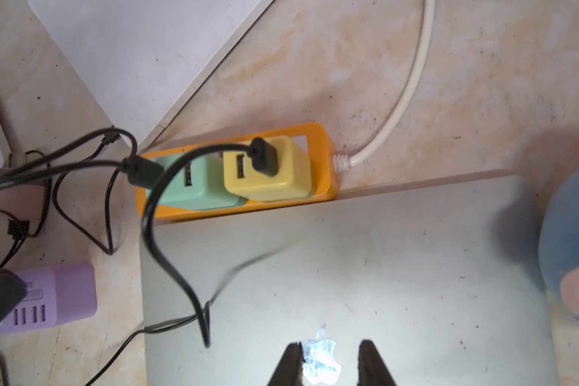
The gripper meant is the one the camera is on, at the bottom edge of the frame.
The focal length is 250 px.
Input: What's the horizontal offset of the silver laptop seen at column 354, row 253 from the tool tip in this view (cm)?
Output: 1.8cm right
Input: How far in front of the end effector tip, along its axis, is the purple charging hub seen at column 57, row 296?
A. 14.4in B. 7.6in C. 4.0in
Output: C
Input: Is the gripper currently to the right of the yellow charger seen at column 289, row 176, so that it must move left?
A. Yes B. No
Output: A
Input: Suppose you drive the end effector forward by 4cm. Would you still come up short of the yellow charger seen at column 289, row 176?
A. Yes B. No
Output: A
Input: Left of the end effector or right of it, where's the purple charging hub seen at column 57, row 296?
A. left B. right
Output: A
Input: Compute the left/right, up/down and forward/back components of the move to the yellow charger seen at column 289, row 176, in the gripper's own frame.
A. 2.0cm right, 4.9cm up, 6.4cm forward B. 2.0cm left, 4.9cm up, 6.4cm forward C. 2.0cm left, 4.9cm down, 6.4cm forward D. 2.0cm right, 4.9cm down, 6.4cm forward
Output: B
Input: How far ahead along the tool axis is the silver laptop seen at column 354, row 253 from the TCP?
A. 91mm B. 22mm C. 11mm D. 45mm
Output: A
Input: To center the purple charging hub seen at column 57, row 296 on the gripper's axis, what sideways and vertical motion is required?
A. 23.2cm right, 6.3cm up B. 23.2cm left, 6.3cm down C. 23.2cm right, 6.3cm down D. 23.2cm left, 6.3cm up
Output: B
